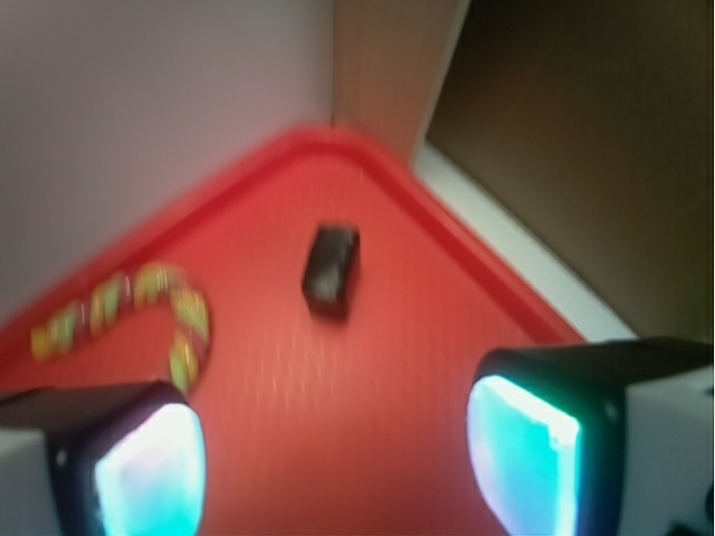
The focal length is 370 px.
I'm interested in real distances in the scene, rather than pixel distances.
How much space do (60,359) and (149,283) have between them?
7.1cm

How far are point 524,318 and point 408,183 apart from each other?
113mm

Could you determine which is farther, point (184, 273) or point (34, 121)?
point (184, 273)

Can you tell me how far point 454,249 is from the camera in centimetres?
23.9

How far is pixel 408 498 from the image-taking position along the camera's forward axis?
0.19 m

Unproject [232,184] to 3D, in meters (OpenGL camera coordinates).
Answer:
(-0.072, 0.060, -0.247)

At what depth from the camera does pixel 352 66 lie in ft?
0.75

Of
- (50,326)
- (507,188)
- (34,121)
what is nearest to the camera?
(34,121)

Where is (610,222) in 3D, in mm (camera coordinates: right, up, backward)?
(157, 29, -204)

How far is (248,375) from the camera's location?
214 mm

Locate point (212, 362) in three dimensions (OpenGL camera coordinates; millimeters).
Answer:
(-75, -53, -216)

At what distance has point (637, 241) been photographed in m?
0.20

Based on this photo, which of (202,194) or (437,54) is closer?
(437,54)

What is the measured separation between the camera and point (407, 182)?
9.58 inches

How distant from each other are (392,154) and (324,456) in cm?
19.4

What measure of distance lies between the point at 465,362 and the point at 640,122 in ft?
0.51

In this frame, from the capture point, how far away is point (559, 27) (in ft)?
0.54

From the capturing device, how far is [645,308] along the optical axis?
219 mm

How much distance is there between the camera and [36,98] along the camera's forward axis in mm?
150

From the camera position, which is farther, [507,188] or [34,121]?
[507,188]

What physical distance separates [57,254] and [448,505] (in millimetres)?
266

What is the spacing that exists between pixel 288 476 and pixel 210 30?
0.24 m

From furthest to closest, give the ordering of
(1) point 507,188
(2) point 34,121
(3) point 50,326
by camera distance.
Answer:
(1) point 507,188, (3) point 50,326, (2) point 34,121
